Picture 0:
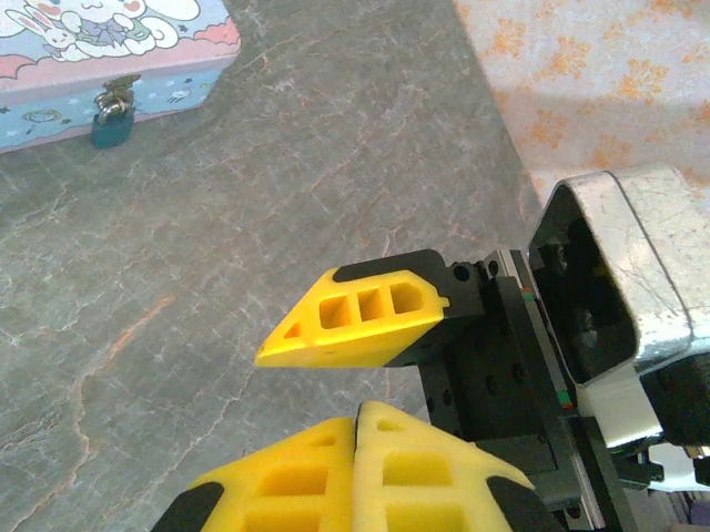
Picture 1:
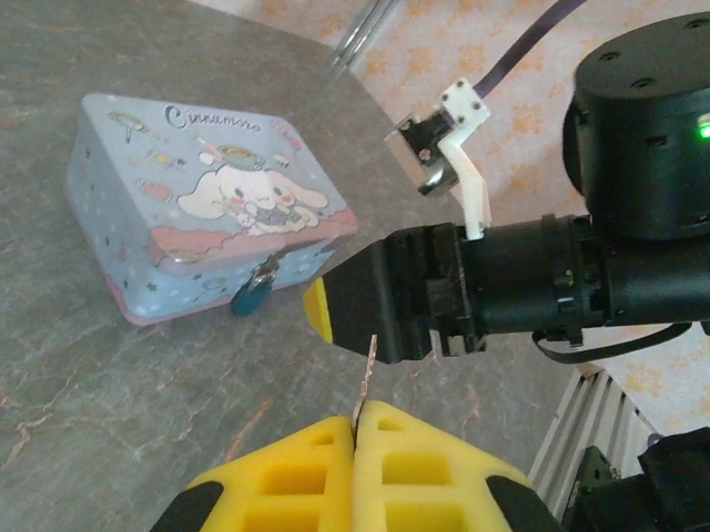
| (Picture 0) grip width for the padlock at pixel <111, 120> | 2.2 cm. |
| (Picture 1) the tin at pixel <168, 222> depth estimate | 23.8 cm. |
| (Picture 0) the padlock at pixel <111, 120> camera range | 27.4 cm. |
